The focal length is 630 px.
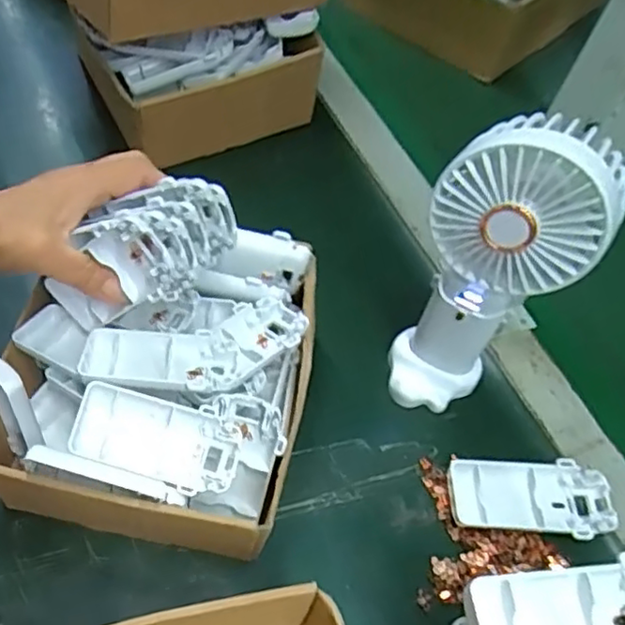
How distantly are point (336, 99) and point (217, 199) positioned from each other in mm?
278

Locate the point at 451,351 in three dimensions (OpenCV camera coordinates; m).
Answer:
(0.087, 0.032, 0.460)

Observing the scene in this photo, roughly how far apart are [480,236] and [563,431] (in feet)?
0.569

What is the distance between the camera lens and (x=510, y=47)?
0.735m

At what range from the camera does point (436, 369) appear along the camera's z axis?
47.7 centimetres

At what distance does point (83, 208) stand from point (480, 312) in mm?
252

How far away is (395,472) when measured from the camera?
44.1 centimetres

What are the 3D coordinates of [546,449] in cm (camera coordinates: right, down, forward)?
(15.5, 10.1, 47.3)

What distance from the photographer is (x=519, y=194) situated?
1.204ft

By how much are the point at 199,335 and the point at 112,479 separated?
111mm

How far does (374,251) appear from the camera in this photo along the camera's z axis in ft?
1.894

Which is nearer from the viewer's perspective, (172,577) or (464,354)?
(172,577)

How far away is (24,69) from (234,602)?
0.643 m

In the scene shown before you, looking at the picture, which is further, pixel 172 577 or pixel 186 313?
pixel 186 313

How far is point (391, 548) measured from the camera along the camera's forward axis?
405mm

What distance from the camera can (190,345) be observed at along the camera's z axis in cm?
39.3

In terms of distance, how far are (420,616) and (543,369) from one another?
0.711 feet

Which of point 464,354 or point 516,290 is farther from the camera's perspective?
point 464,354

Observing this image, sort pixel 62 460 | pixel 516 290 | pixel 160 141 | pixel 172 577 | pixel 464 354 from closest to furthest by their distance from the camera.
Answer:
pixel 62 460
pixel 172 577
pixel 516 290
pixel 464 354
pixel 160 141

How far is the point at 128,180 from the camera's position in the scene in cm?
39.4

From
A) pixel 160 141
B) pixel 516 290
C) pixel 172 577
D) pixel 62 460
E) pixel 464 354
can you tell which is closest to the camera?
pixel 62 460

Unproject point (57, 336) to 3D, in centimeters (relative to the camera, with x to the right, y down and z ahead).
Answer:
(-17.2, 1.6, 40.2)

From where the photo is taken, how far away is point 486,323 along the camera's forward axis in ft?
1.433
